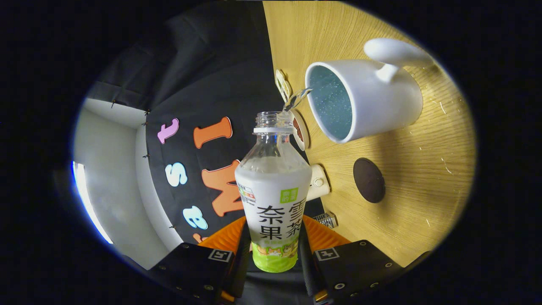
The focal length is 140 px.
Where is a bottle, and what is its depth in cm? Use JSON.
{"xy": [273, 172], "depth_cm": 8.4}
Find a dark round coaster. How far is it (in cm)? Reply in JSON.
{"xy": [367, 175], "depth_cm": 20.5}
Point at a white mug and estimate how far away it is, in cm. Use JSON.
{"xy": [366, 101], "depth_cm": 6.5}
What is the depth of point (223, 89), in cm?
82.6
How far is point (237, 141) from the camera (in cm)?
79.0
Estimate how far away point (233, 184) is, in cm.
77.6
